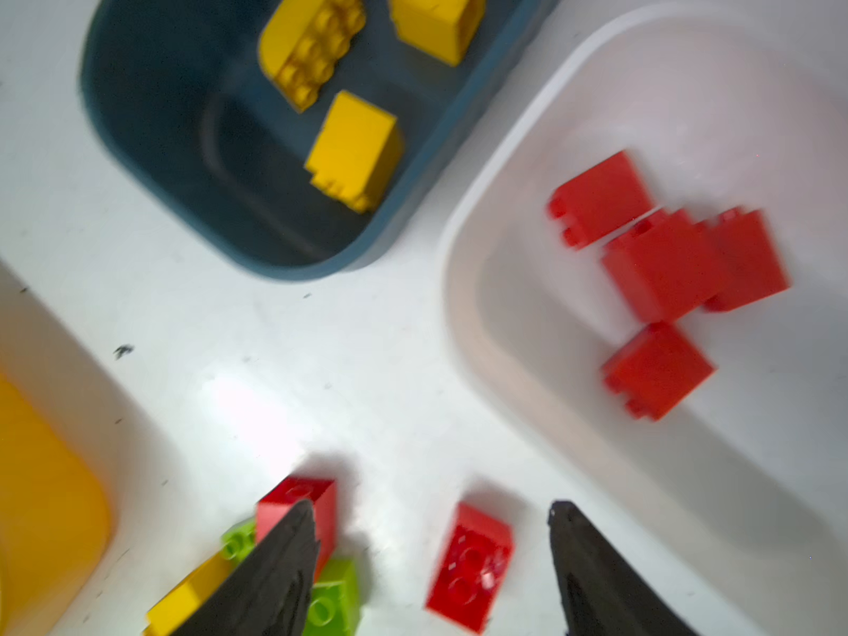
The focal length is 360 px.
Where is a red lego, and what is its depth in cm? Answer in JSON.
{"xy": [469, 567], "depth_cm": 18.7}
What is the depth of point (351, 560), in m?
0.212
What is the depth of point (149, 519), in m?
0.230
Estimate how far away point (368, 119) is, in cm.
18.0
